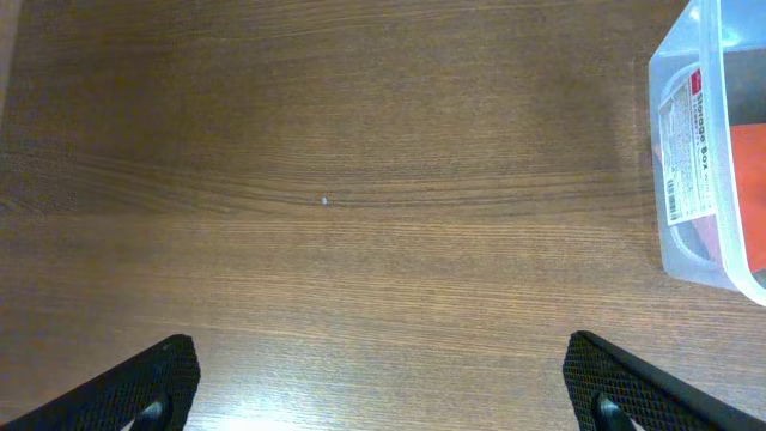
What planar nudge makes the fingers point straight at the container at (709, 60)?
right 162 mm; up 58 mm
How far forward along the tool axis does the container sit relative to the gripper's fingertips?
134 mm
